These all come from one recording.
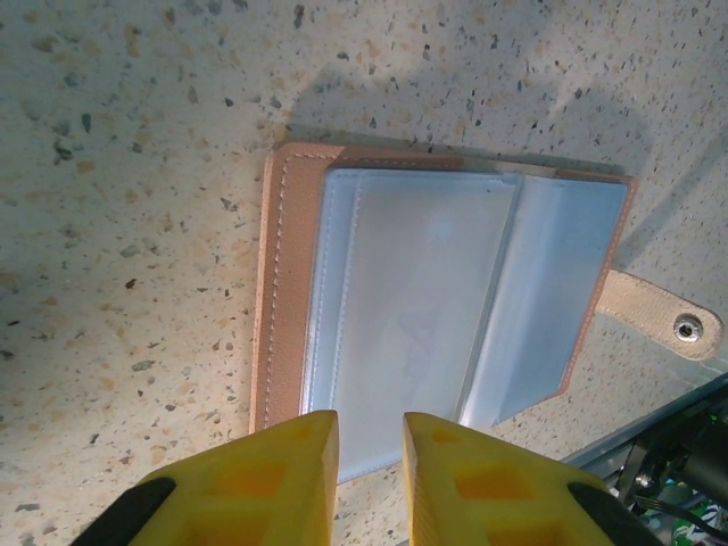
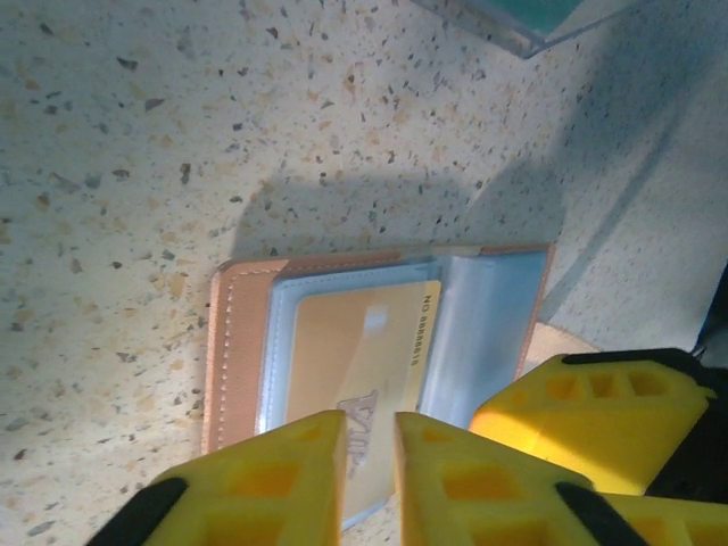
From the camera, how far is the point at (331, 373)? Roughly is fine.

~12 cm

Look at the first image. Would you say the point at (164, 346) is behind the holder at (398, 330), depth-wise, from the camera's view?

no

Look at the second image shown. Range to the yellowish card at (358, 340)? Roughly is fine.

~13 cm

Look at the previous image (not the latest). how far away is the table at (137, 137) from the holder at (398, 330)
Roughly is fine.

~8 cm

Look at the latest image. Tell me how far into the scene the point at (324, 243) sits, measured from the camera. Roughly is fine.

~12 cm

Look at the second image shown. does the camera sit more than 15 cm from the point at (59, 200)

no

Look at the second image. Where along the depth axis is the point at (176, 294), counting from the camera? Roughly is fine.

~10 cm

